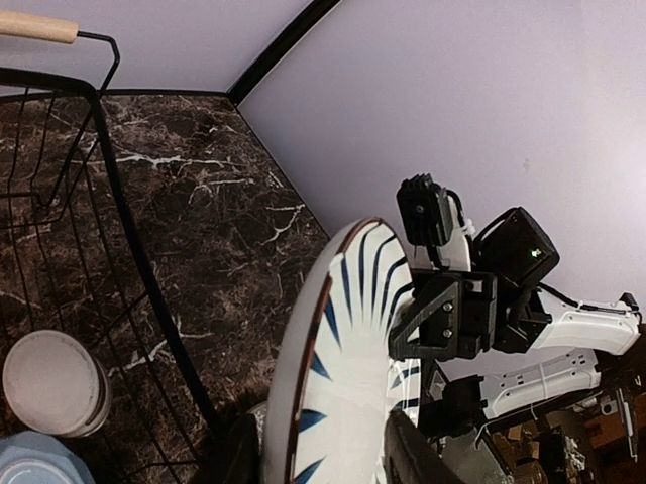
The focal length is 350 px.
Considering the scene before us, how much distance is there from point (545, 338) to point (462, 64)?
487 millimetres

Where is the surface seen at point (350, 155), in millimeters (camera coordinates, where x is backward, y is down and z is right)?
(-694, -179, 74)

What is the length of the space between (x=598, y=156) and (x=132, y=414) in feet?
2.56

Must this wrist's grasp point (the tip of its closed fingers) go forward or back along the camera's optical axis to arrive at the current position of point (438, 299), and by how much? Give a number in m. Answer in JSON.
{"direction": "forward", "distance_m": 0.137}

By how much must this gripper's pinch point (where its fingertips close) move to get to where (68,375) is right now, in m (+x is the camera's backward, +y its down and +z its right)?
(-0.068, 0.025, -0.150)

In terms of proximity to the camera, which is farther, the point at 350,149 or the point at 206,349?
the point at 350,149

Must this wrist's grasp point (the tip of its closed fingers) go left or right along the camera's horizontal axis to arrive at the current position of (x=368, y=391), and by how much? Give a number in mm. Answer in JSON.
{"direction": "right", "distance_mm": 27}

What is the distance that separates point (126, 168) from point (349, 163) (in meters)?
0.44

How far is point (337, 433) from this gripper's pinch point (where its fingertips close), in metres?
0.05

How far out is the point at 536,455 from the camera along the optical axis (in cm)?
239.0

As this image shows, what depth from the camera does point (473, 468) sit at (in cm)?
62.1

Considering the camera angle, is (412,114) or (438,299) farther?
(412,114)

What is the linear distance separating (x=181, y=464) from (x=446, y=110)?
2.194ft

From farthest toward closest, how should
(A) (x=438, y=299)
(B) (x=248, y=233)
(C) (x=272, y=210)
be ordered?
(C) (x=272, y=210) > (B) (x=248, y=233) > (A) (x=438, y=299)

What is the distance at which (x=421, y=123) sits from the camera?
61.0cm

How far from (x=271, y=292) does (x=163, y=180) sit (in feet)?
0.72

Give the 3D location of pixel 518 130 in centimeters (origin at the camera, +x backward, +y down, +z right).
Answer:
(-52.9, -20.3, 36.7)

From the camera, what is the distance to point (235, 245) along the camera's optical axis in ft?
1.60

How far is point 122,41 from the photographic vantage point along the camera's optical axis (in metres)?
0.40

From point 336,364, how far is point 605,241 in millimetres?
652

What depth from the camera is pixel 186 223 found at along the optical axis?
44.2 centimetres

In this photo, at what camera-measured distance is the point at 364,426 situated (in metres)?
0.17

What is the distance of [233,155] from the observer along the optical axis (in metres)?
0.60

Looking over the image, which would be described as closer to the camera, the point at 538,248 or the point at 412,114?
the point at 538,248

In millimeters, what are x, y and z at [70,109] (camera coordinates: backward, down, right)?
(-372, -185, -339)

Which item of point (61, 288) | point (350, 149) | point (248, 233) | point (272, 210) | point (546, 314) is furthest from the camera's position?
point (350, 149)

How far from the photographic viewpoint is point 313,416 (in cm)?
11.5
